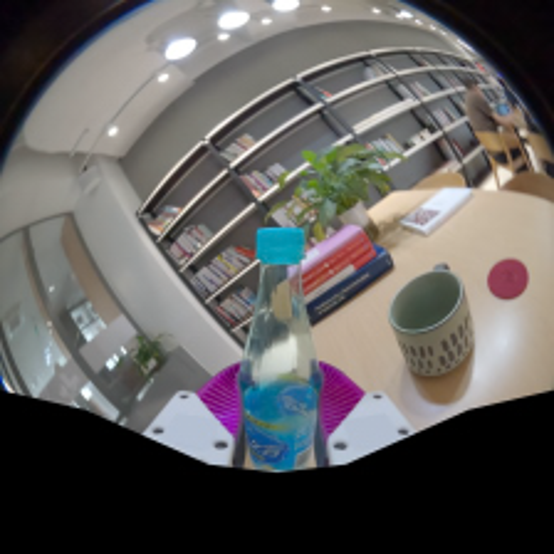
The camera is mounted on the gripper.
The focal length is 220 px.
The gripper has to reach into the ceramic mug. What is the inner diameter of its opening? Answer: 90 mm
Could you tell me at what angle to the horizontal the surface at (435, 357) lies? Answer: 88°
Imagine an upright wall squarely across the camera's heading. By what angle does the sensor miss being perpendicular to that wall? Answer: 80°
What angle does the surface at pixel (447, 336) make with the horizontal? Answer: 89°
